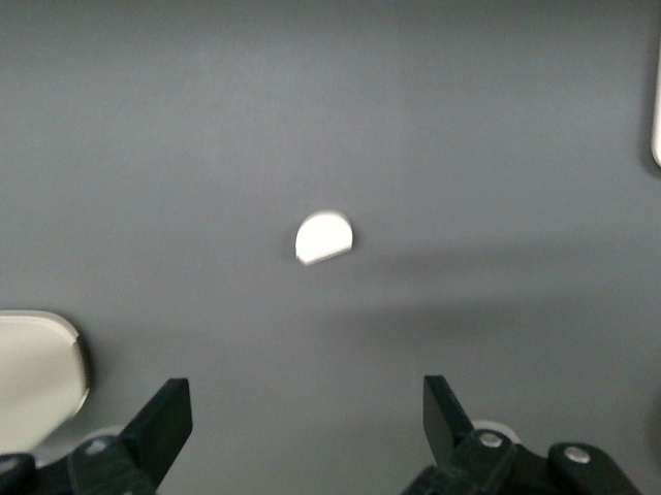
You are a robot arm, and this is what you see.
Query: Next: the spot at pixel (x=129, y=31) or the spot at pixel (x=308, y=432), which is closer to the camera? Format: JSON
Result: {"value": "spot at pixel (x=129, y=31)"}
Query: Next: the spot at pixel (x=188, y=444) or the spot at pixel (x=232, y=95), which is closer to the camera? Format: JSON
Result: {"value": "spot at pixel (x=232, y=95)"}
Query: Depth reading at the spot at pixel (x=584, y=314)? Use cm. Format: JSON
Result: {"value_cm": 47.3}
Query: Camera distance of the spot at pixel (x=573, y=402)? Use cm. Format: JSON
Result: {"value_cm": 49.5}
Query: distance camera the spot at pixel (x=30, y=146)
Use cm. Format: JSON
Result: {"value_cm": 45.3}
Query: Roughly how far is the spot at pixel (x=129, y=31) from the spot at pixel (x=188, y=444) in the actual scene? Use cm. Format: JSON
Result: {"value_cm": 50.1}
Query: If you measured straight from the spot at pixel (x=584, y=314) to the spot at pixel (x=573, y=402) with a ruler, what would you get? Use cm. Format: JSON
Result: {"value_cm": 11.6}
